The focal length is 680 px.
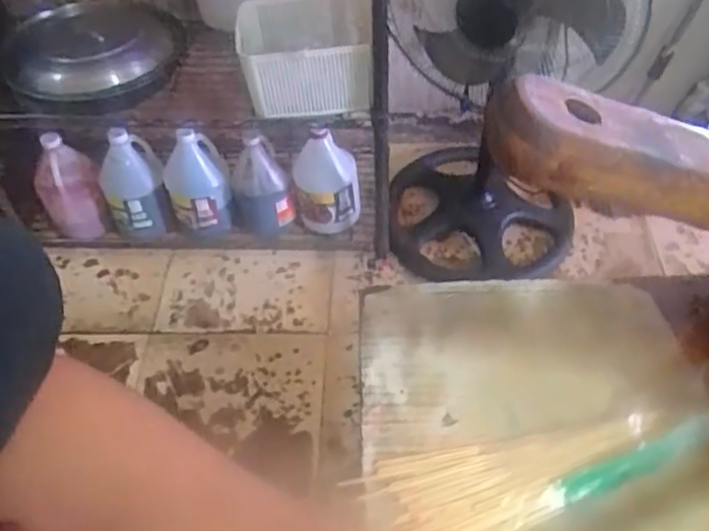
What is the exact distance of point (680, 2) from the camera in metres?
1.487

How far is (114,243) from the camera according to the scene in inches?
69.31

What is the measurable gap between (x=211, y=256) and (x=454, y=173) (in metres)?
0.702

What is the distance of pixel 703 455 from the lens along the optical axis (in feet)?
1.696

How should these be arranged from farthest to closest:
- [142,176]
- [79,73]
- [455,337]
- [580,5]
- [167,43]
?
[142,176]
[167,43]
[79,73]
[580,5]
[455,337]

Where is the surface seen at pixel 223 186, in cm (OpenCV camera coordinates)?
(-31.6, -19.2, 165.2)

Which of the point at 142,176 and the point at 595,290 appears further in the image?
the point at 142,176

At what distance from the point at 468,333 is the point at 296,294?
1094 mm

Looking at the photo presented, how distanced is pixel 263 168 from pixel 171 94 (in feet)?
0.852

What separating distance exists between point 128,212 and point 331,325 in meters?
0.587

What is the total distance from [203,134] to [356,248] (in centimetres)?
46.6

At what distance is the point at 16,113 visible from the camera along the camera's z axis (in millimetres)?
1486

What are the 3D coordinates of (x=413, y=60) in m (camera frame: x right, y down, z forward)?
(0.160, -0.554, 1.816)

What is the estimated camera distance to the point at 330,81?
1311 mm

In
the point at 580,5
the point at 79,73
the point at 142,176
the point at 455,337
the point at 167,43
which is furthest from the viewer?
the point at 142,176

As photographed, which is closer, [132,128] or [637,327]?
[637,327]

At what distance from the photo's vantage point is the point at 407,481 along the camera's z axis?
51.6 cm

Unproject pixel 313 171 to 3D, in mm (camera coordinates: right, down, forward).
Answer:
(-97, -223, 1600)

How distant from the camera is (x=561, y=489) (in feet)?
1.616

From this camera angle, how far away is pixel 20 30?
1.594 meters

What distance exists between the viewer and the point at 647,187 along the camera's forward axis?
19.6 centimetres

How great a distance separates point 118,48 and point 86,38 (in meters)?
0.109

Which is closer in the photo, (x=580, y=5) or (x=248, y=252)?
(x=580, y=5)
